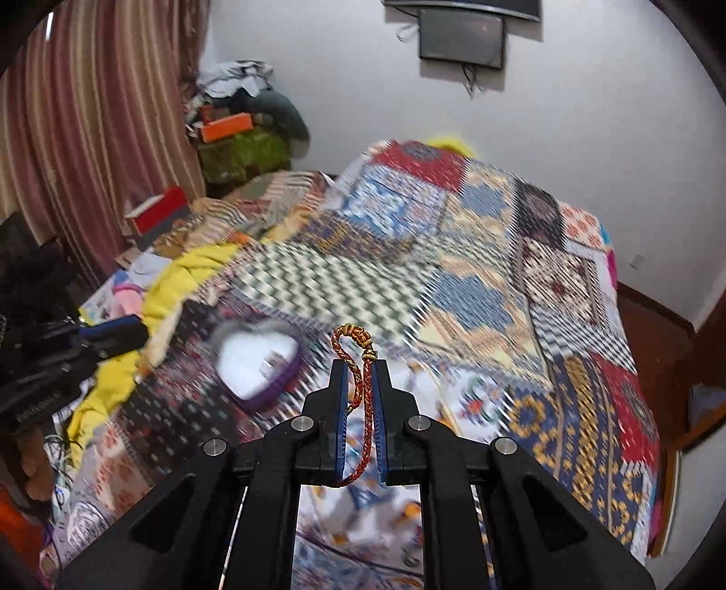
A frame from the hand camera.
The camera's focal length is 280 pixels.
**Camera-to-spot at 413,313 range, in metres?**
Around 0.309 m.

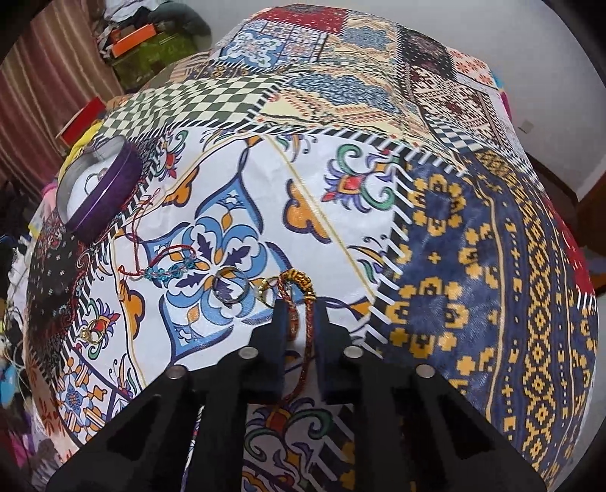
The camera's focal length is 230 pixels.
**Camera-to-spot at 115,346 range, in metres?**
Around 0.111 m.

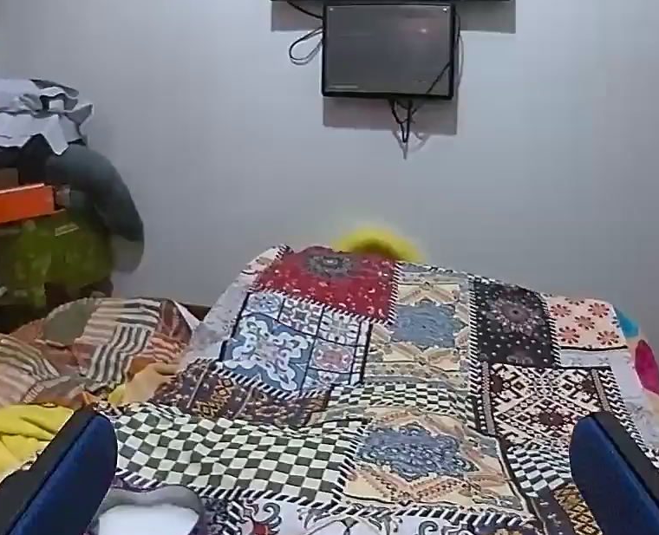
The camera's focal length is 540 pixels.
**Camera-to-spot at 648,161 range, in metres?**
Around 1.414 m.

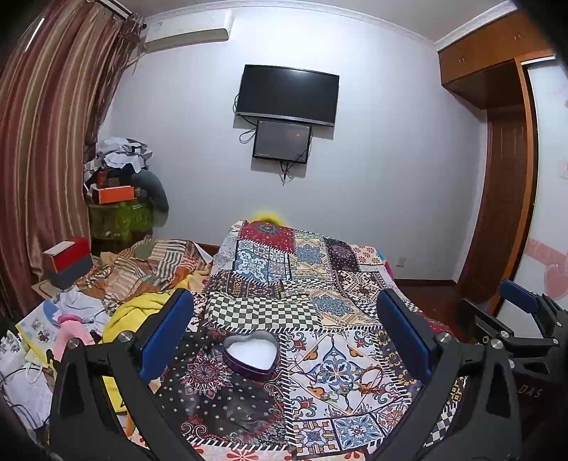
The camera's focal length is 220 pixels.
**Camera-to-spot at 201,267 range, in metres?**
Around 1.039 m.

